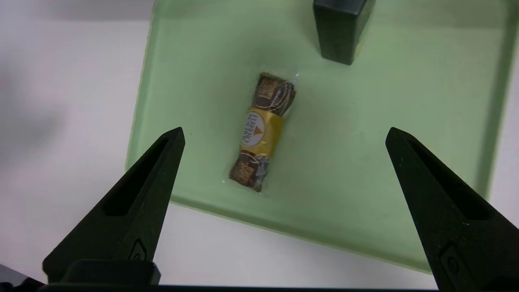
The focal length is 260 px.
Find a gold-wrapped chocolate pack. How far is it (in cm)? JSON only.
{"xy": [274, 93], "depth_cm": 26.1}
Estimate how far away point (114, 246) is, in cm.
6.3
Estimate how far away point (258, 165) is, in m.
0.260
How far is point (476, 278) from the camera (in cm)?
6.4
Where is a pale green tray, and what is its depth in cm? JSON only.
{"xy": [422, 84], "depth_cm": 25.1}
